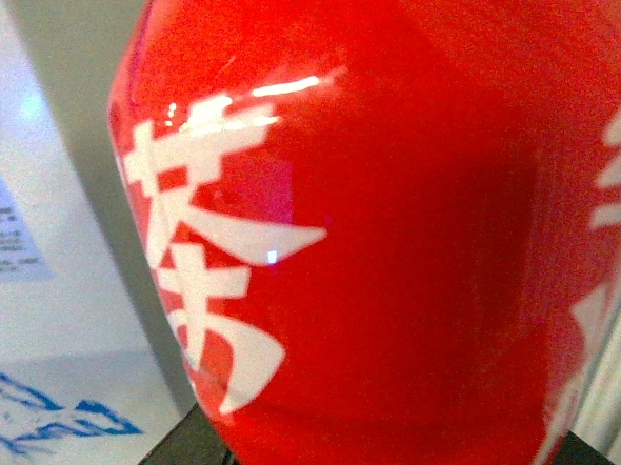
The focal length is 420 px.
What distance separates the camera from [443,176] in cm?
8.2

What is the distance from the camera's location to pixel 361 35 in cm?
8.7

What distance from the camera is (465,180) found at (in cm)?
8.4

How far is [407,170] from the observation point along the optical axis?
8.3 centimetres

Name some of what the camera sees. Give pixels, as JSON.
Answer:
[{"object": "red drink bottle", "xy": [399, 221]}]

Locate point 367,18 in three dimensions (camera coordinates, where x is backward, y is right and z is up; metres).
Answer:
(-0.088, 0.012, 0.045)

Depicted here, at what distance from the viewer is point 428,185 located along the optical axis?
0.083 metres

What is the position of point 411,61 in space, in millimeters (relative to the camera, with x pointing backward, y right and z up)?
(-86, 21, 35)

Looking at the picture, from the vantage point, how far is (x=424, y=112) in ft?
0.274

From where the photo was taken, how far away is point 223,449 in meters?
0.069

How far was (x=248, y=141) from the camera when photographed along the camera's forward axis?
3.48 inches
